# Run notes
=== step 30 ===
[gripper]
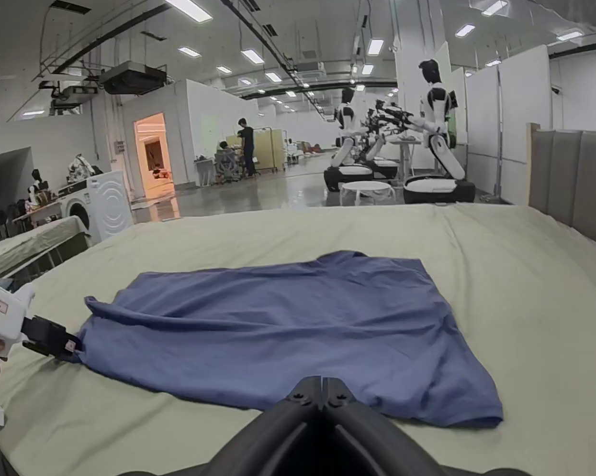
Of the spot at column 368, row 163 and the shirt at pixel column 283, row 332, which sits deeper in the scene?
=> The spot at column 368, row 163
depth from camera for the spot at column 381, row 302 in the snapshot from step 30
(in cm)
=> 39 cm
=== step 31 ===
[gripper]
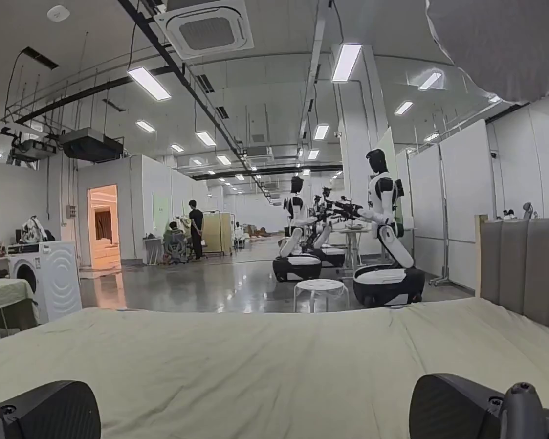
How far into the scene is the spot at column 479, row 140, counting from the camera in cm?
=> 228 cm
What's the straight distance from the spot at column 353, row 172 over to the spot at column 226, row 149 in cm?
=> 436 cm
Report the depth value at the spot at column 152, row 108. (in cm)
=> 787 cm
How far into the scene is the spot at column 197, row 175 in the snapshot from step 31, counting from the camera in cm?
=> 851 cm
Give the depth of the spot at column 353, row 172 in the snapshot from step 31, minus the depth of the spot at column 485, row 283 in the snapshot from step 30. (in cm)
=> 579 cm
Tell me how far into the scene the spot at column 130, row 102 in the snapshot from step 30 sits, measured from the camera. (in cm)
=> 655 cm
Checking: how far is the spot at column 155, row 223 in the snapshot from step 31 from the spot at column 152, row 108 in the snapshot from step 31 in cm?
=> 373 cm
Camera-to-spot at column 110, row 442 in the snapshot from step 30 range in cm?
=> 19 cm
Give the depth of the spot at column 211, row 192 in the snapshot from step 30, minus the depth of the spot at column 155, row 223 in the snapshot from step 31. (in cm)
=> -150 cm
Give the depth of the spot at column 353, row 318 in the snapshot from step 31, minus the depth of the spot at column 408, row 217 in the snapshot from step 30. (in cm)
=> 14 cm
